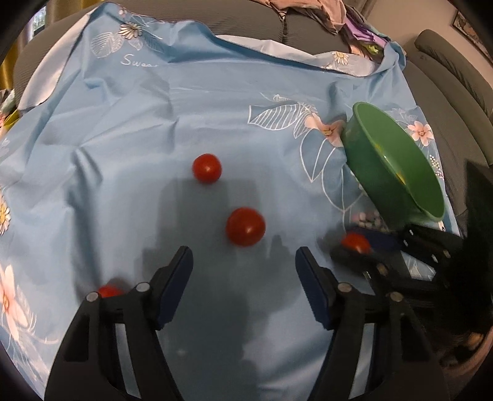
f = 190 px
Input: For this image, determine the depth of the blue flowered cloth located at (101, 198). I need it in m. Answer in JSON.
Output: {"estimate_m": 0.140}
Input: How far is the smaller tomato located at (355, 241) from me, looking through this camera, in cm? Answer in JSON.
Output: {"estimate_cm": 14.0}
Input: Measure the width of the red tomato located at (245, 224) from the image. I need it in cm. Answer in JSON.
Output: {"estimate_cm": 3.1}
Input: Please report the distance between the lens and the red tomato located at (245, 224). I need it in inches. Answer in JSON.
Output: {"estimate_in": 5.5}
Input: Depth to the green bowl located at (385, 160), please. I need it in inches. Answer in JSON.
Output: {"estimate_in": 5.8}
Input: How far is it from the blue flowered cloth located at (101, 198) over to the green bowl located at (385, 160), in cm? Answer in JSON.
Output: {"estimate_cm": 27.7}
